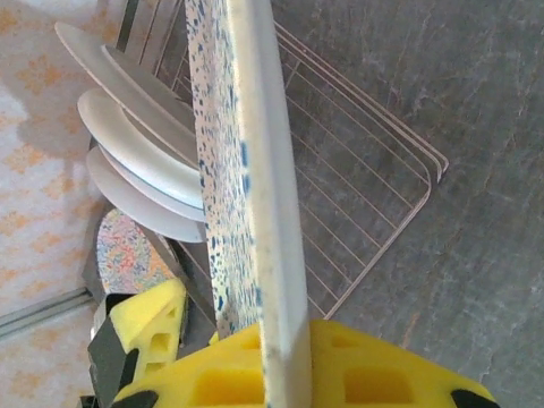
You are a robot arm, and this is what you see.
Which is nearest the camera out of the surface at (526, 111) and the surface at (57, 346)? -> the surface at (526, 111)
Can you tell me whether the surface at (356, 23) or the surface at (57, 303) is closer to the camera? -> the surface at (356, 23)
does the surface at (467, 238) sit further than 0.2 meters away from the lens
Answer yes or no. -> yes
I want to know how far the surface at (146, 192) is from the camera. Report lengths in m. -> 0.459 meters
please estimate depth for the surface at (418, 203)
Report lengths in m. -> 0.443 meters
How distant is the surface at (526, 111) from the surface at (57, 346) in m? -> 0.951 meters
